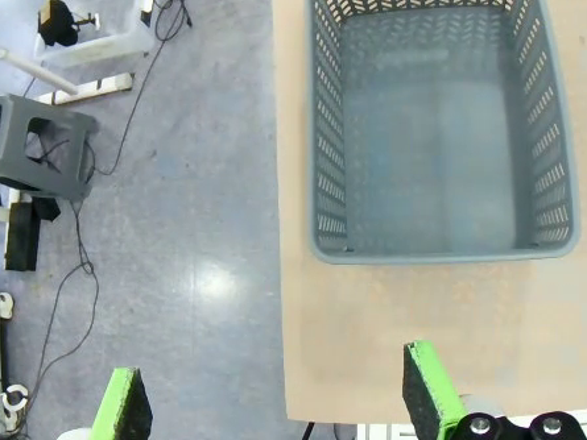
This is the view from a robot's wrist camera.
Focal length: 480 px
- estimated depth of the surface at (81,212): 170 centimetres
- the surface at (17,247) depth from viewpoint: 173 centimetres
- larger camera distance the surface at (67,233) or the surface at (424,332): the surface at (67,233)
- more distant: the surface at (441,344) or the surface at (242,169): the surface at (242,169)
